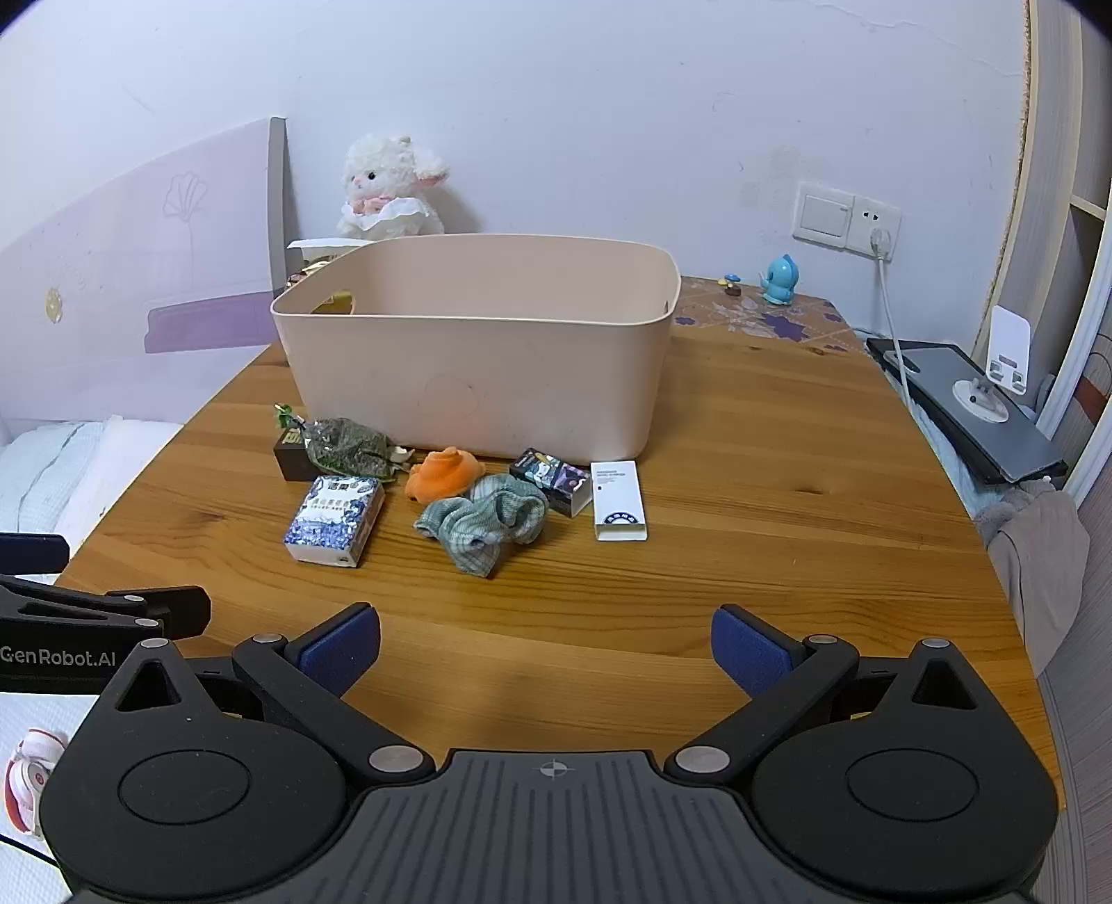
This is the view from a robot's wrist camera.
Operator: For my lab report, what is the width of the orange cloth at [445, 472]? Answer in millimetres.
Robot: 28 millimetres.
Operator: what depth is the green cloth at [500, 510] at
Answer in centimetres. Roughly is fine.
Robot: 28 centimetres.
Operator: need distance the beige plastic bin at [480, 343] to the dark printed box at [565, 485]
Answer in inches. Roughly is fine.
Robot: 4 inches.
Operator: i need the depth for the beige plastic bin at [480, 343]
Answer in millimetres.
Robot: 299 millimetres.
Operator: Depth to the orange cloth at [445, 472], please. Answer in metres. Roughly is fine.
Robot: 0.31 metres.
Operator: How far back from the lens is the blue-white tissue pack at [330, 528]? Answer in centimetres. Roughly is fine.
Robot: 30 centimetres.
